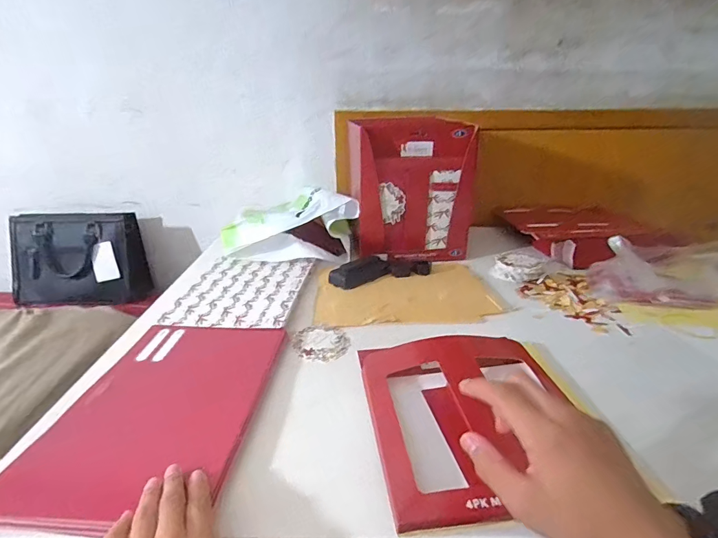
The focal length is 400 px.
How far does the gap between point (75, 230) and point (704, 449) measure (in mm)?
1111

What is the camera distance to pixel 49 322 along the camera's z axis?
0.739 m

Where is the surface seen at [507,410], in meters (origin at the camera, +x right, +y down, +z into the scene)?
(0.093, 0.088, 0.253)

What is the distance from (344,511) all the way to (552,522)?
0.517 ft

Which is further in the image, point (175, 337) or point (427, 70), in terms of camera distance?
point (427, 70)

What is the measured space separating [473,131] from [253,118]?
506mm

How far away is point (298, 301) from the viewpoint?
613mm

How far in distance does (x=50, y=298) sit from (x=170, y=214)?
31.8 cm

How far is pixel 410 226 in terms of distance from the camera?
0.725 meters

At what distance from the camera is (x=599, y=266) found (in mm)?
653

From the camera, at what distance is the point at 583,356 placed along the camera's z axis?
489 mm

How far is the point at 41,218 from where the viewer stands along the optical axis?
888 mm

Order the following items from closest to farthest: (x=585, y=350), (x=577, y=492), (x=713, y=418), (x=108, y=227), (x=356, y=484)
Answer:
1. (x=577, y=492)
2. (x=356, y=484)
3. (x=713, y=418)
4. (x=585, y=350)
5. (x=108, y=227)

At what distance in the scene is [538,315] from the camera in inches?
22.68

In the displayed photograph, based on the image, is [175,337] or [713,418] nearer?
[713,418]

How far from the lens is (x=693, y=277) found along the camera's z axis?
0.652m

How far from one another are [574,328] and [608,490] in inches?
14.17

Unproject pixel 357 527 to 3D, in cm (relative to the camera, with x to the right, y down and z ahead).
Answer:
(-0.1, 19.3, 30.1)

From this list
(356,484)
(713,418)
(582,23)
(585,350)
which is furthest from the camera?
(582,23)

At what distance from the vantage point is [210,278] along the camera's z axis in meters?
0.658

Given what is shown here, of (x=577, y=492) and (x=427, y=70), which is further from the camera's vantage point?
(x=427, y=70)

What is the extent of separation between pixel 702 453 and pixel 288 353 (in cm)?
44.1

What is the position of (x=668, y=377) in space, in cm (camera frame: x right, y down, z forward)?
(33.5, 11.7, 43.8)
